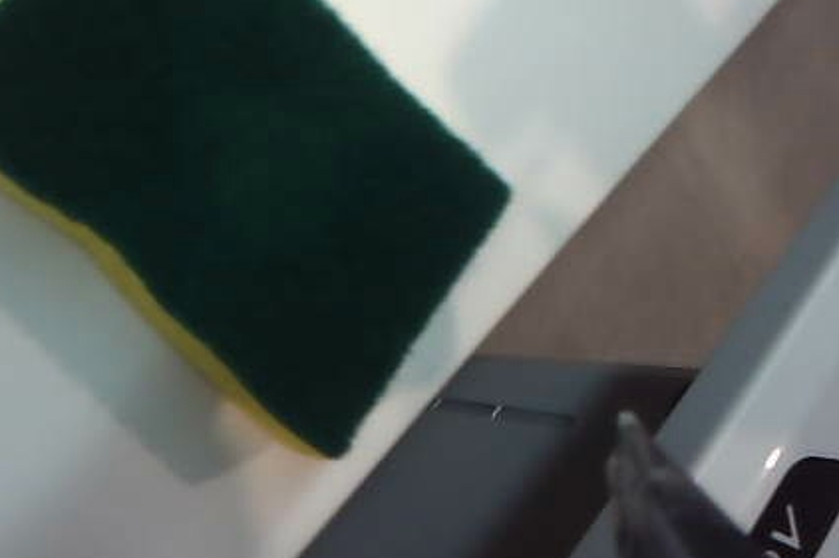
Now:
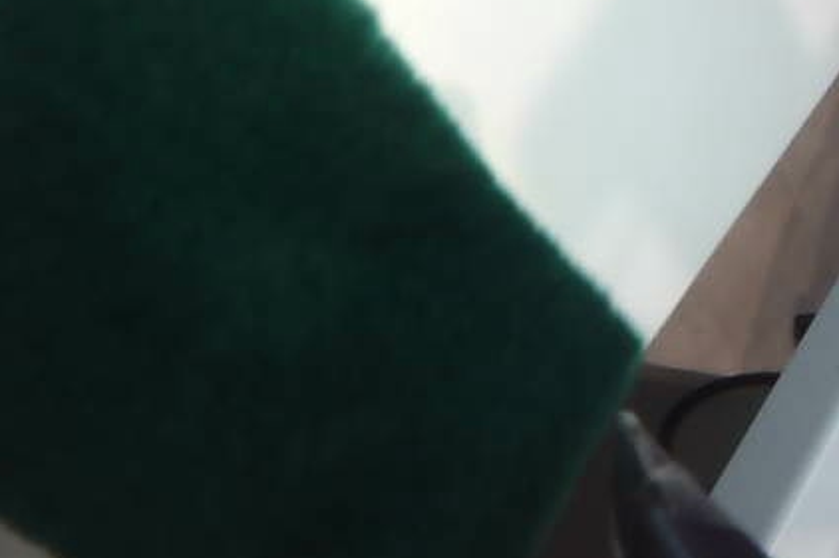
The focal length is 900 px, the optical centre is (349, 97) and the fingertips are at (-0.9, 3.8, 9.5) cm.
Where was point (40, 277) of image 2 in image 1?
[107, 95]
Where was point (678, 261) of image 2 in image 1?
[592, 172]
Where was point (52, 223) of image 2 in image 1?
[112, 66]
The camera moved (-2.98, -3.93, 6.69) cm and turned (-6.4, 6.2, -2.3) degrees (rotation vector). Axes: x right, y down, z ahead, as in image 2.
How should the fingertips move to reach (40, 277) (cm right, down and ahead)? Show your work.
Match in image 1: (107, 95)
Lens distortion: small
Corrected for the turn = (107, 95) rotated by (6.4, -6.2, 2.3) degrees = (-1, -20)
Disparity in y = -20 - 277 = -297 px
Pixels from centre = -20 - 97 = -117 px
Depth = (focal length * move down - pixels from centre * move ahead) / disparity = (900 * (-3.93) - (-117) * 6.69) / (-297) = (-3537 - (-782.73)) / (-297) = -2754.27 / (-297) = 9.3 cm
Right of the camera = (x - centre x) * depth / focal length = (40 - 349) * 9.3 / 900 = -3.2 cm
Down from the camera = (y - centre y) * depth / focal length = (277 - 97) * 9.3 / 900 = 1.9 cm
Offset = (right, down, depth) - fingertips = (-3.2, 1.9, 9.3) - (-0.9, 3.8, 9.5) = (-2.3, -1.9, -0.2) cm
Would the fingertips close on that exact spot? maybe
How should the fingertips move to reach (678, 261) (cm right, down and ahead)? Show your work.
Match in image 1: (592, 172)
Lens distortion: small
Corrected for the turn = (592, 172) rotated by (6.4, -6.2, 2.3) degrees = (488, 78)
Disparity in x = 488 - 678 = -190 px
Pixels from centre = 488 - 349 = 139 px
Depth = (focal length * move right - pixels from centre * move ahead) / disparity = (900 * (-2.98) - 139 * 6.69) / (-190) = (-2682 - 929.91) / (-190) = -3611.91 / (-190) = 19.0 cm
Right of the camera = (x - centre x) * depth / focal length = (678 - 349) * 19.0 / 900 = 6.9 cm
Down from the camera = (y - centre y) * depth / focal length = (261 - 97) * 19.0 / 900 = 3.5 cm
Offset = (right, down, depth) - fingertips = (6.9, 3.5, 19.0) - (-0.9, 3.8, 9.5) = (7.8, -0.3, 9.5) cm
Would the fingertips close on that exact spot? no
